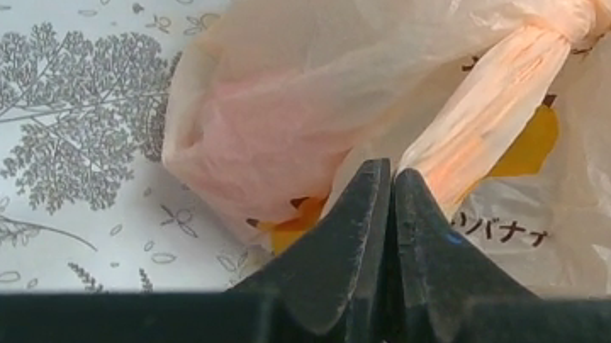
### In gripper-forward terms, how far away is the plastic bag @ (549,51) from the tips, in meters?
Roughly 0.062 m ahead of the tips.

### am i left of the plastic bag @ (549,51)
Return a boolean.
True

